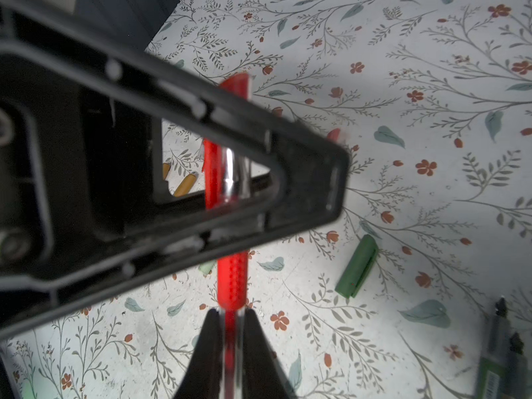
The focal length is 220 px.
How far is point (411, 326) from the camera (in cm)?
18.5
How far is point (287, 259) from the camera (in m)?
0.234
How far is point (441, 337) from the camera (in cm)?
17.7
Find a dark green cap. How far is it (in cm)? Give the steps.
Position in the image: (356, 266)
Endpoints: (343, 296), (374, 239)
Size in the image = sqrt((374 - 343)^2 + (296 - 239)^2) = 65 px
True size: about 5.7 cm
Depth = focal length * true size / size in the image = 220 * 5.7 / 65 = 19.3 cm
